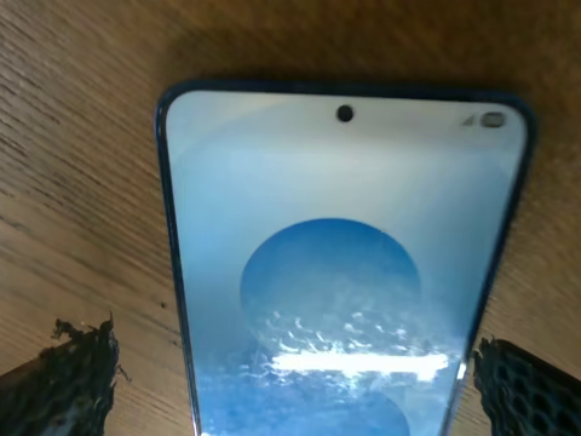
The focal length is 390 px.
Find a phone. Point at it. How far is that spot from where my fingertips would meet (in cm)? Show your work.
Where the fingertips would meet: at (300, 357), depth: about 9.5 cm
Phone: at (343, 185), depth: about 9.2 cm
Forward = object depth - fingertip depth = 9.2 - 9.5 = -0.3 cm
Right of the fingertips: about 1.0 cm
Down from the fingertips: about -4.1 cm
Distance = sqrt(forward^2 + right^2 + down^2) = sqrt((-0.3)^2 + 1.0^2 + (-4.1)^2) = 4.2 cm
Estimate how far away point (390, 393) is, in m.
0.120
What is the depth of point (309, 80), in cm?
8.8
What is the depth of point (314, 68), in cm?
8.7
